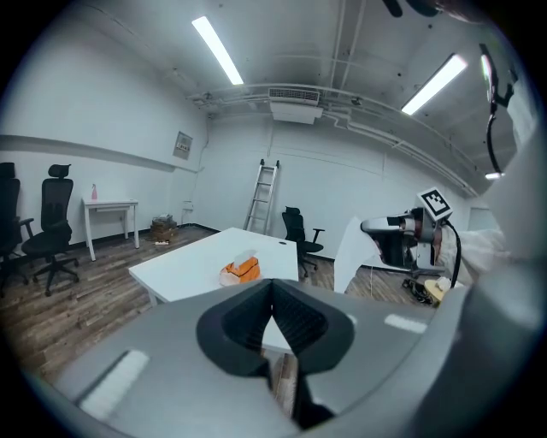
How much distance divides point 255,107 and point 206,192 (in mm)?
2217

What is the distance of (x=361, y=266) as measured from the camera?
2.410m

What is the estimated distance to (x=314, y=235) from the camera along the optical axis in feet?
8.286

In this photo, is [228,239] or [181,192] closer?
[228,239]

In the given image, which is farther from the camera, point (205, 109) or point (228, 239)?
point (205, 109)

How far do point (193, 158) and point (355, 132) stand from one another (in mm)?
3588

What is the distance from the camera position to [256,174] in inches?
102.49

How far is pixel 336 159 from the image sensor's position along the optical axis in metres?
2.309

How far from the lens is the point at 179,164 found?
2253 mm

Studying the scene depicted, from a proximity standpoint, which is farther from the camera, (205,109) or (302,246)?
(205,109)

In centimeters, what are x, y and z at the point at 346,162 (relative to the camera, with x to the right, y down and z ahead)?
(154.2, -113.5, 227.7)

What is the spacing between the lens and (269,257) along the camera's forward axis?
69.8 centimetres

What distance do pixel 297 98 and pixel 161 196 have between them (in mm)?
3002

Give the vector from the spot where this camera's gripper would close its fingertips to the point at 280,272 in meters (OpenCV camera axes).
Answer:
(0.041, 0.192, 0.451)

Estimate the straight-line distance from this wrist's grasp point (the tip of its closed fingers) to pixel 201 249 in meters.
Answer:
0.640

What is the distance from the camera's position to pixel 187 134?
2191 mm

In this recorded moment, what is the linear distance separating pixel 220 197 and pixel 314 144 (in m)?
2.301

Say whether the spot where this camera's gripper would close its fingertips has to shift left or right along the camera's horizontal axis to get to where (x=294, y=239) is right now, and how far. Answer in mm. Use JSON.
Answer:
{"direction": "right", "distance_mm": 422}

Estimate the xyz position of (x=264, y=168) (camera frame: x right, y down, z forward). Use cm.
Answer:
(-11.0, -100.3, 253.3)

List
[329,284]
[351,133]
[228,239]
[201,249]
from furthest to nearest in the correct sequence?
[351,133] > [329,284] > [228,239] > [201,249]

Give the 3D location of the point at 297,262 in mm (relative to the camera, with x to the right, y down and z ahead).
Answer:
(148, 241, 684)

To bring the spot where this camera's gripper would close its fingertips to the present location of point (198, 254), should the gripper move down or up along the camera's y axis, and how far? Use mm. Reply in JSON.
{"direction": "down", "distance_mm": 121}

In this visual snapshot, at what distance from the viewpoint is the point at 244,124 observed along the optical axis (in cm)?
253.4

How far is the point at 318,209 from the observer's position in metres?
2.463

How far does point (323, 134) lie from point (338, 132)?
328 millimetres

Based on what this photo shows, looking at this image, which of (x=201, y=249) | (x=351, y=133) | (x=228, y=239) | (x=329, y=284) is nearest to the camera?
(x=201, y=249)

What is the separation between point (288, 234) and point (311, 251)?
48.8 cm
